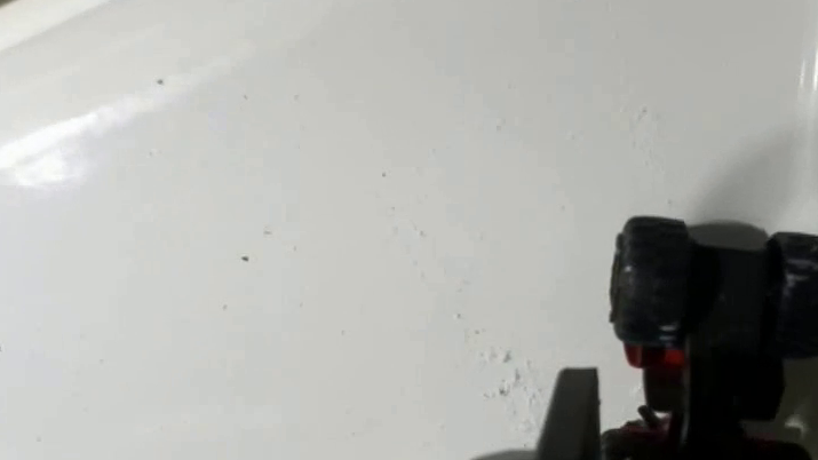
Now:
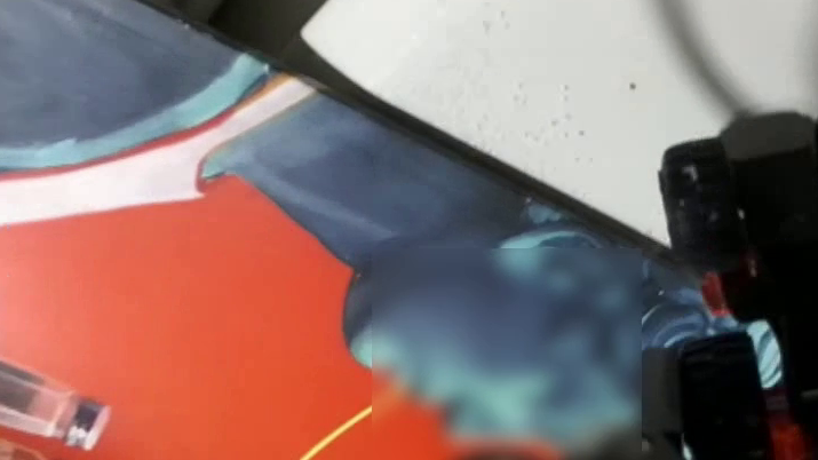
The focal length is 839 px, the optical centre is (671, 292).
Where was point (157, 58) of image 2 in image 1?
out of view
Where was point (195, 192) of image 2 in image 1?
out of view
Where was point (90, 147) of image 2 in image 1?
out of view
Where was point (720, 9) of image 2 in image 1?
[105, 306]
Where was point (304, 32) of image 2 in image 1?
out of view
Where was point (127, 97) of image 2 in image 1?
out of view
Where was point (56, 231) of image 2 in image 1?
out of view
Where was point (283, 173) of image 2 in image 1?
out of view
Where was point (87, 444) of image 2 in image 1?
out of view
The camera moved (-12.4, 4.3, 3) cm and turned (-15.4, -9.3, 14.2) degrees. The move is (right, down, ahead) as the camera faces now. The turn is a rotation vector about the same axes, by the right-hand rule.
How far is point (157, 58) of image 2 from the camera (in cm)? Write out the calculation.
In image 1: out of view, so can't triangulate
Estimated depth ≈ 19.4 cm
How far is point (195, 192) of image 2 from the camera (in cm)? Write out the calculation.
In image 1: out of view, so can't triangulate
Estimated depth ≈ 20.7 cm
